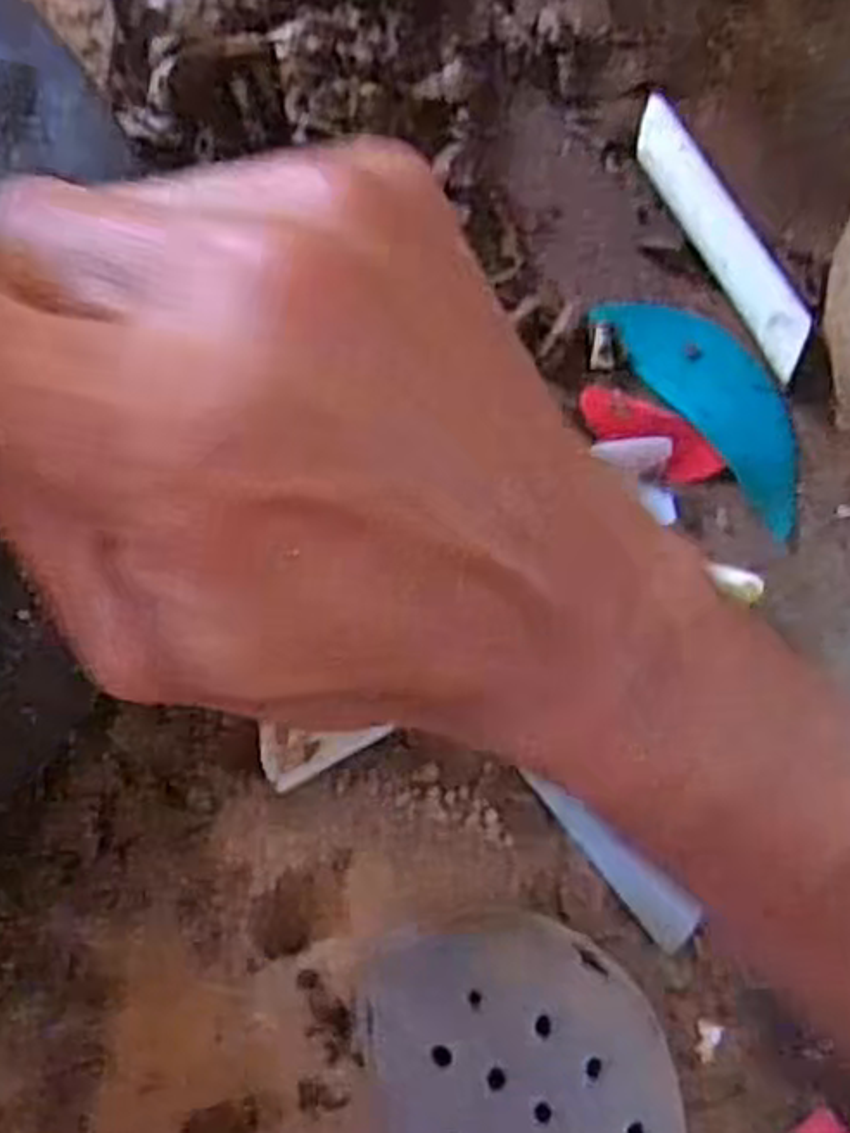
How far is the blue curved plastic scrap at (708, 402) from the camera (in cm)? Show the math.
Opposite edges: (597, 303), (795, 534)
Real size ≈ 12.8 cm
Apparent size = √((795 − 597)² + (534 − 303)²) = 304 px
Focal length ≈ 1250 px
Distance from the camera = focal length × real size / apparent size = 1250 × 12.8 / 304 = 52.6 cm
